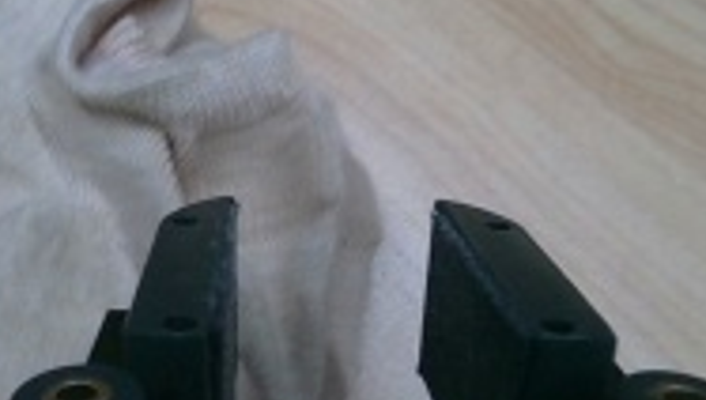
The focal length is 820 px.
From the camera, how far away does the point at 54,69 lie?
0.417 feet

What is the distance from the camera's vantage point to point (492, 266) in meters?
0.09

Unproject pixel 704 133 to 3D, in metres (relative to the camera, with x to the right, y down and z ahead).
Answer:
(0.067, -0.012, 0.166)

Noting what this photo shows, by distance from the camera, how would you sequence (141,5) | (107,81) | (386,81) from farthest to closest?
(386,81), (141,5), (107,81)

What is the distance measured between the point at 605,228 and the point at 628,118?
0.03 m

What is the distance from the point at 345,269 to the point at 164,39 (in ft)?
0.17

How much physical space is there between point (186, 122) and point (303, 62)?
0.05 m

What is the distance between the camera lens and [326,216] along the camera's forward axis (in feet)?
0.43

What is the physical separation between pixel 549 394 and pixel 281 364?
0.04 metres

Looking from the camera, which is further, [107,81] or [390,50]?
[390,50]

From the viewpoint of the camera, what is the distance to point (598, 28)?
179 millimetres

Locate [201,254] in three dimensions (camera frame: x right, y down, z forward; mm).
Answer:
(-16, 6, 86)

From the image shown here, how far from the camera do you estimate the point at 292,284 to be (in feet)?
0.38

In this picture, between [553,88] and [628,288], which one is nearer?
[628,288]

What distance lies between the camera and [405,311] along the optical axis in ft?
0.46

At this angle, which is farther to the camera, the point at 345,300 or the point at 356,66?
the point at 356,66

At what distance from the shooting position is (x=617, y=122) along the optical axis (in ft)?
0.55

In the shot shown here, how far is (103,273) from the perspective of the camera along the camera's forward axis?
0.369 feet

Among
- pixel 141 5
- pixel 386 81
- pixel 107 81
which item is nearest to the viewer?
pixel 107 81

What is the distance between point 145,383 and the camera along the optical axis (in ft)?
0.23

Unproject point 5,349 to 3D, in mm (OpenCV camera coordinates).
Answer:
(-46, 19, 102)

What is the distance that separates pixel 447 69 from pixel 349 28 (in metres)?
0.02

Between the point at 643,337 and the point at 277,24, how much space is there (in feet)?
0.30
